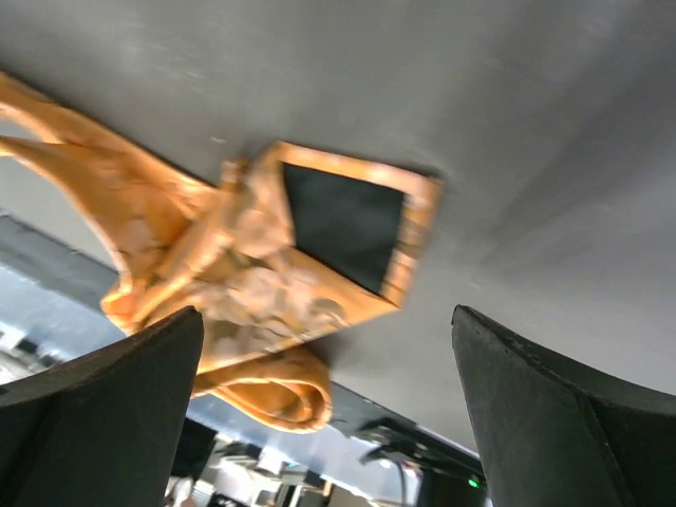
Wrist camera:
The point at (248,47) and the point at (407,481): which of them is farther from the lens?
The point at (407,481).
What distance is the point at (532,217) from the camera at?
Approximately 12.9cm.
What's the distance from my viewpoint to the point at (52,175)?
Approximately 14.4cm.
